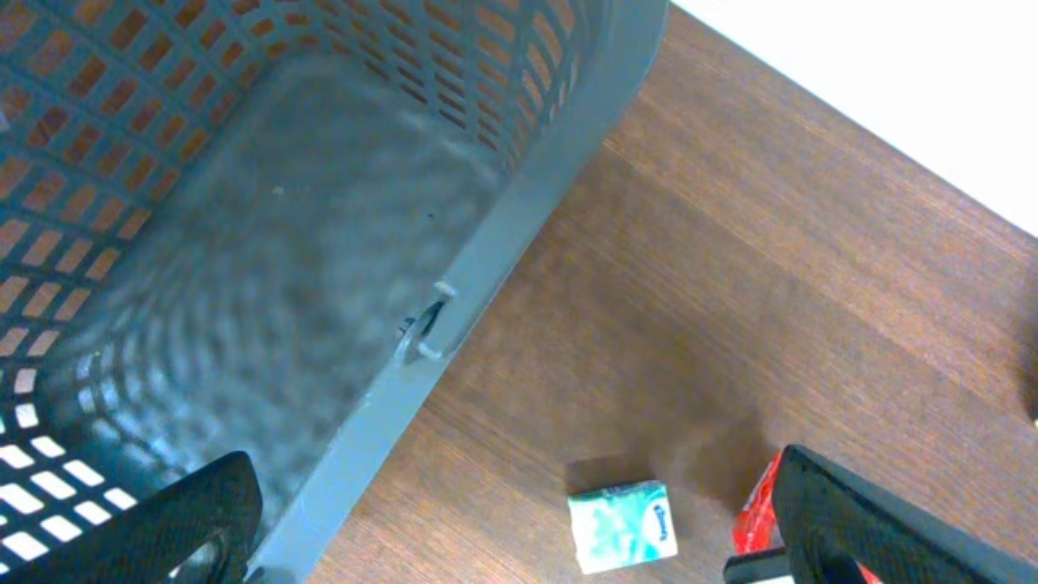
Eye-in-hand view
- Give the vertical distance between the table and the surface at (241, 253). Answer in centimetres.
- 3.4 cm.
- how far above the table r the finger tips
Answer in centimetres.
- 34.2 cm.
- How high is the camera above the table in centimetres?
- 44.0 cm.
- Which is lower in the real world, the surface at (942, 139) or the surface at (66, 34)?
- The surface at (942, 139).
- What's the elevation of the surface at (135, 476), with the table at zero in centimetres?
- 3.3 cm.
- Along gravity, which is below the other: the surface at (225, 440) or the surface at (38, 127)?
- The surface at (225, 440).
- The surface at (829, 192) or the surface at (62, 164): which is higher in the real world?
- The surface at (62, 164).
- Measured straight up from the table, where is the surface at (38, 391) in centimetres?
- 5.0 cm.
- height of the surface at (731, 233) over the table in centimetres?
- 0.0 cm.
